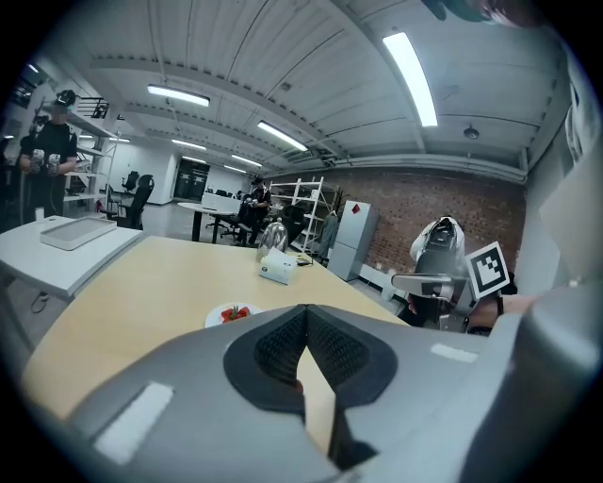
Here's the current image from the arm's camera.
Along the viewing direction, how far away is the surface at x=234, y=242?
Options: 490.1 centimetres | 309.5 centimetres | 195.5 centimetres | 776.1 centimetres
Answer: 309.5 centimetres
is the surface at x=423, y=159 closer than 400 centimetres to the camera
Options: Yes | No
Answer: Yes
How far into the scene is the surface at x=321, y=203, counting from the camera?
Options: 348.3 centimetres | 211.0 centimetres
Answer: 348.3 centimetres
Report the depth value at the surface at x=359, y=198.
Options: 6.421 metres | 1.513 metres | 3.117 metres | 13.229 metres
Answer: 3.117 metres
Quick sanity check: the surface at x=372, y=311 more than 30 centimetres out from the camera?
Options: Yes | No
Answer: Yes
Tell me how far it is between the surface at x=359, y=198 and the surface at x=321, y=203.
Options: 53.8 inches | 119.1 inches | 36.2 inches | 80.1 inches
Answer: 36.2 inches
